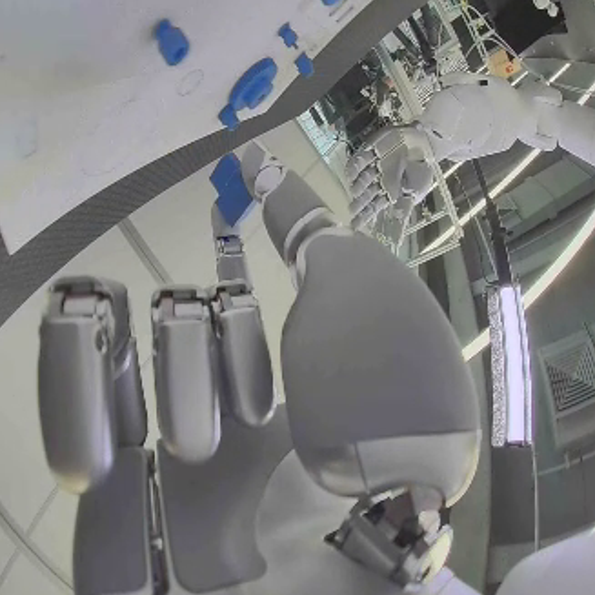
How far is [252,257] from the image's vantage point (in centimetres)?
138.2

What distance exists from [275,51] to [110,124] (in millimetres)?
183

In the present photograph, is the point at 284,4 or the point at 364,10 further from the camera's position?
the point at 364,10

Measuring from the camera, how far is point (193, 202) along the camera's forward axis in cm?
114.2

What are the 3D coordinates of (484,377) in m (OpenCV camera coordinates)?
(1.707, 0.625, 1.868)

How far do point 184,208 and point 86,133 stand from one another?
1123mm

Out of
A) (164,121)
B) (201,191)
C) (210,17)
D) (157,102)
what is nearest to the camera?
(210,17)

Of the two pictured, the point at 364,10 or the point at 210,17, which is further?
the point at 364,10

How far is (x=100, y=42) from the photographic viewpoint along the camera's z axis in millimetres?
55

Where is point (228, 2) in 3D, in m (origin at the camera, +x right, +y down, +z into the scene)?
(-0.039, -0.136, 0.097)

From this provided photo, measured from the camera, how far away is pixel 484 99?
9.47 inches

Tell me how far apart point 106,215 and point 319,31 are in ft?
1.021

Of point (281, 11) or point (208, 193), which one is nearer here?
point (281, 11)

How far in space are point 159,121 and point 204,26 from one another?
8.3 centimetres

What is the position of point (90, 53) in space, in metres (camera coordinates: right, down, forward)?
(-0.082, -0.075, 0.055)

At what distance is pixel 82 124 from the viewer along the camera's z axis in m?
0.090

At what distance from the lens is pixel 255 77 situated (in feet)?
0.673

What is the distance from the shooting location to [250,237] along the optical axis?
1.353 metres

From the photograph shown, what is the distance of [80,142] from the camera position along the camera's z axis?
10.0 cm

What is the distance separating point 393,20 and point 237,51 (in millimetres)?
501

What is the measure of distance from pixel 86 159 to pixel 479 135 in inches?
17.32

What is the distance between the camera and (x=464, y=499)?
1.578m

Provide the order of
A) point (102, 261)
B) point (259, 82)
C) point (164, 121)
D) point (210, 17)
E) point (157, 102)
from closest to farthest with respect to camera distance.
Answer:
point (210, 17)
point (157, 102)
point (164, 121)
point (259, 82)
point (102, 261)
